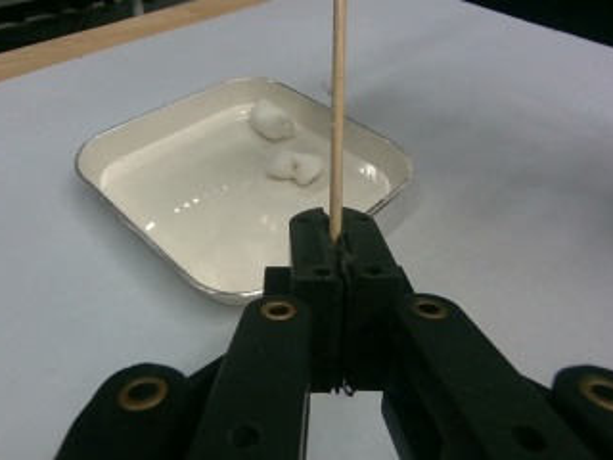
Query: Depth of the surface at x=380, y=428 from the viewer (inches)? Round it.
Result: 6 inches from the camera.
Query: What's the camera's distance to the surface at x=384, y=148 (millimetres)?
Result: Roughly 257 millimetres from the viewpoint.
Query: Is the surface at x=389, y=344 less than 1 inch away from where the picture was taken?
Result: no
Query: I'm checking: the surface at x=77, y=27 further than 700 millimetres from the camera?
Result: yes
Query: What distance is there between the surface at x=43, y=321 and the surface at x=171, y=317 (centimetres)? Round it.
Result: Looks like 6 centimetres.
